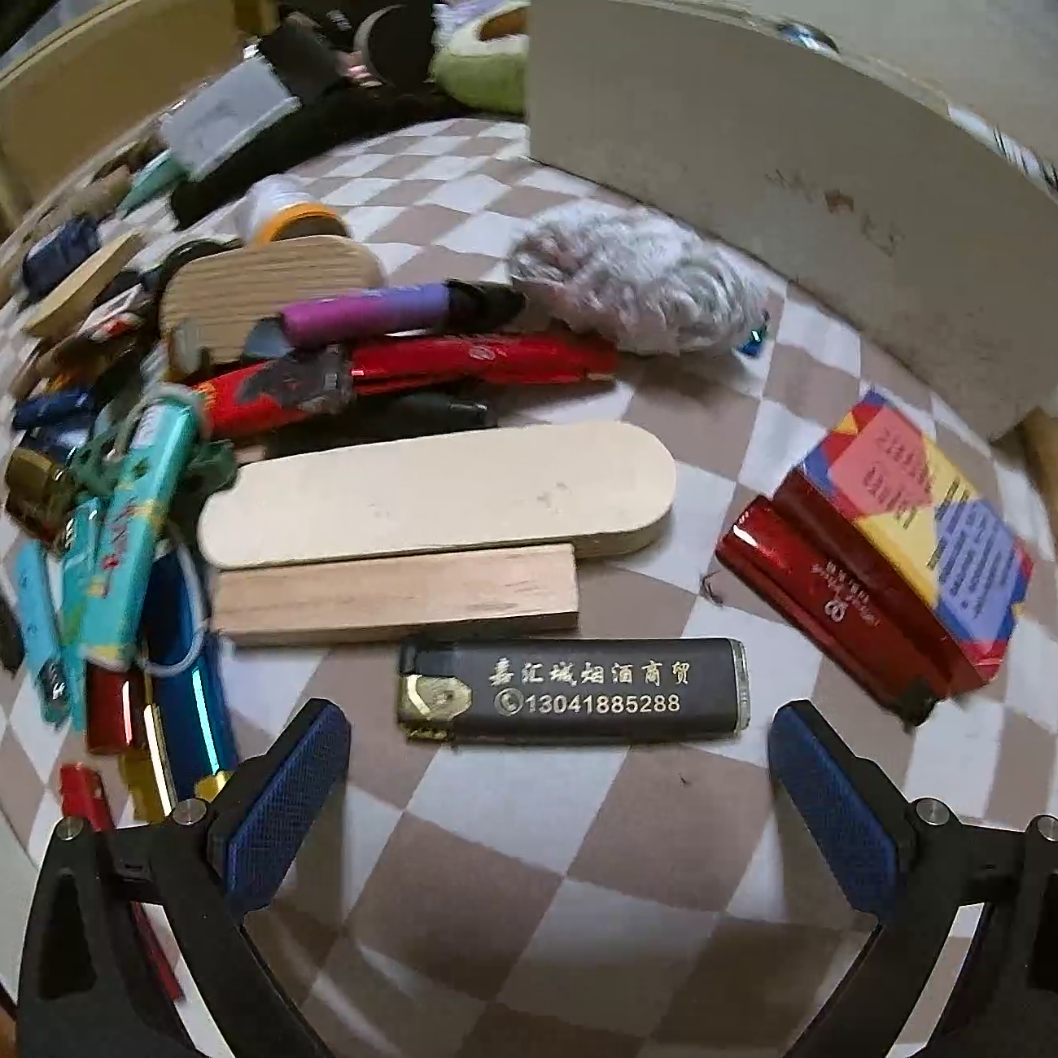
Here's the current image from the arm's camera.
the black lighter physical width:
2 centimetres
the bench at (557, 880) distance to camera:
10 centimetres
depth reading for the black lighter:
11 centimetres
